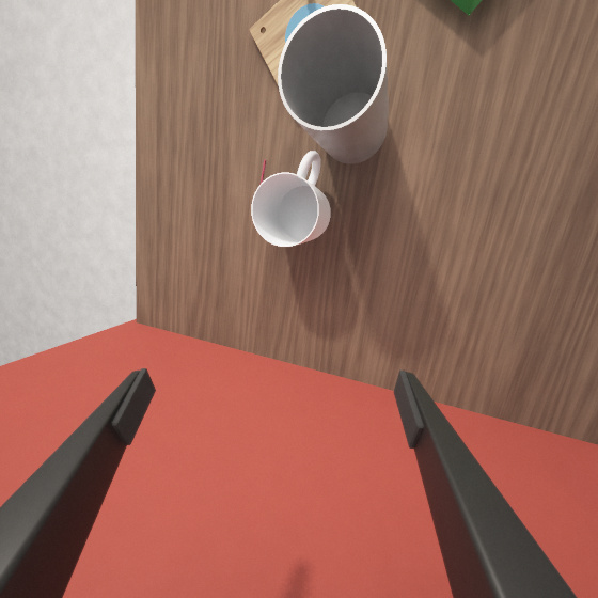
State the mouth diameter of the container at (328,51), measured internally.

about 3 inches

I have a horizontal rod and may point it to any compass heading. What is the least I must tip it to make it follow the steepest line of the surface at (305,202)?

about 0 degrees

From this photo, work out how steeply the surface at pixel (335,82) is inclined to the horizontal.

about 89 degrees

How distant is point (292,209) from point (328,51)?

about 6 inches

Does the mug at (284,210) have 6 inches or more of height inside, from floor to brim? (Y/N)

N

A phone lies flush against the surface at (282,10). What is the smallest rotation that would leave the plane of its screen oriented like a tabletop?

about 0 degrees

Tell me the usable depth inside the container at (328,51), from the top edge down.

about 5 inches

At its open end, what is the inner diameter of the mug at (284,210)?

about 3 inches

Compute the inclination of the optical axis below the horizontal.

about 69 degrees

